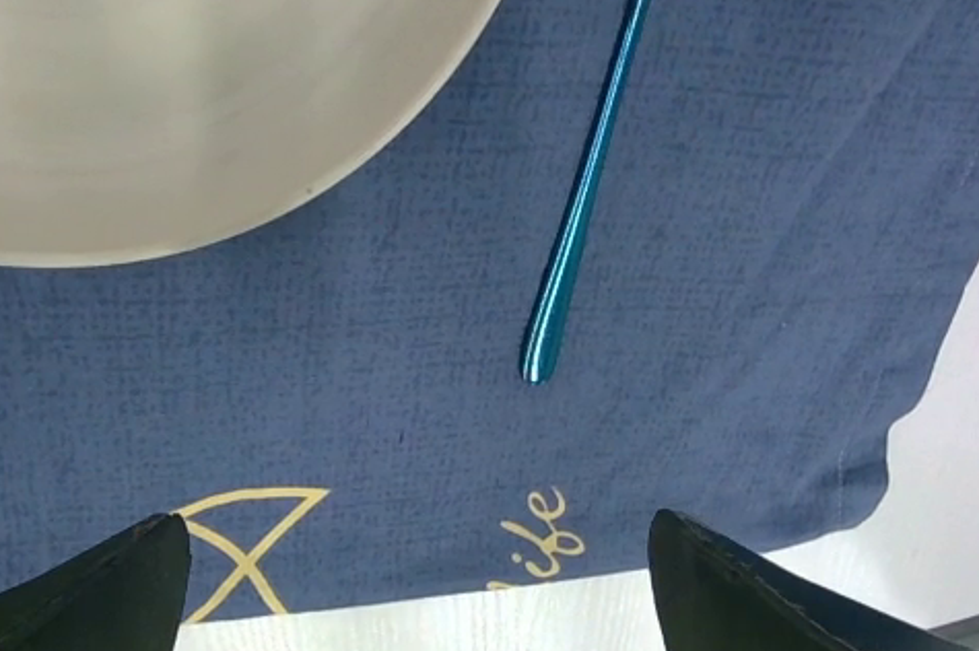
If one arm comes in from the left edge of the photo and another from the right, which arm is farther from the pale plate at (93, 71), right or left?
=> Right.
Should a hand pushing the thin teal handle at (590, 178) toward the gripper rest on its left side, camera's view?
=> No.
